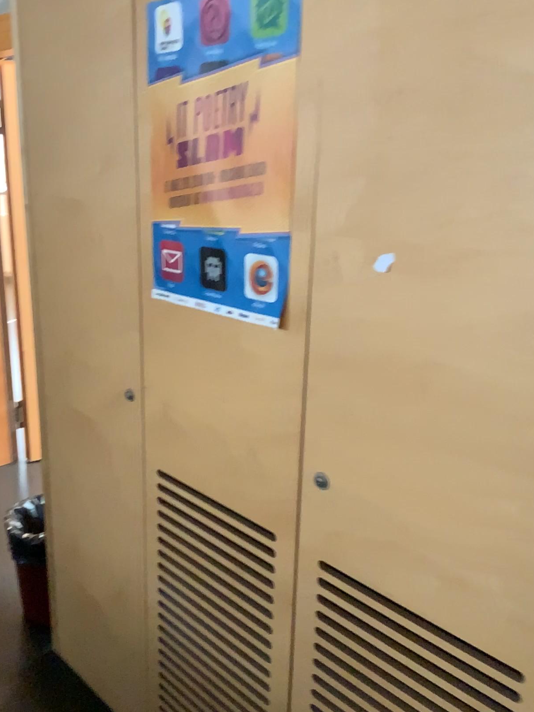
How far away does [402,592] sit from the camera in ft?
3.94

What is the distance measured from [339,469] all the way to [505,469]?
326mm

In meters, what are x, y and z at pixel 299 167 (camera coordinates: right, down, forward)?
(0.06, -0.32, 1.21)

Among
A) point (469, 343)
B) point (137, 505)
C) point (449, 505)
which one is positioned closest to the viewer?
point (469, 343)

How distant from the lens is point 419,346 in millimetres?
1095

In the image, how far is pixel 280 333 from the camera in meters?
1.32

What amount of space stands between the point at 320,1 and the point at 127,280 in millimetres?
759

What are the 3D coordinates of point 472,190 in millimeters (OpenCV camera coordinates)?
(284, -228, 988)

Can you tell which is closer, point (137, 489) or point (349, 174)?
point (349, 174)

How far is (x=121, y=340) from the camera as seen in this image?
5.62 feet

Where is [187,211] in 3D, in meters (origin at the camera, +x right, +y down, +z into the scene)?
(-0.16, -0.30, 1.46)

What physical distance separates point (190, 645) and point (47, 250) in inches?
43.4

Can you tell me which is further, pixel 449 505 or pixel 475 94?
pixel 449 505

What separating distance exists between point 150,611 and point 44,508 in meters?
0.58

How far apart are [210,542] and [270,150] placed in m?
0.87

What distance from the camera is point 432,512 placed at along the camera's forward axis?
113cm

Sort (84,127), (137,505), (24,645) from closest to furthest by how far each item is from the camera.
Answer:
1. (84,127)
2. (137,505)
3. (24,645)

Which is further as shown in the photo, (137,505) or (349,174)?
(137,505)

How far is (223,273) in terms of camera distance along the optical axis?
1.41 meters

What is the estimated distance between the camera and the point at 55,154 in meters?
1.81

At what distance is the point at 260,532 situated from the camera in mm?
1461

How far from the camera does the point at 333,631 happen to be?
53.3 inches

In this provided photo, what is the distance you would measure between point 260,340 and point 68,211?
76cm
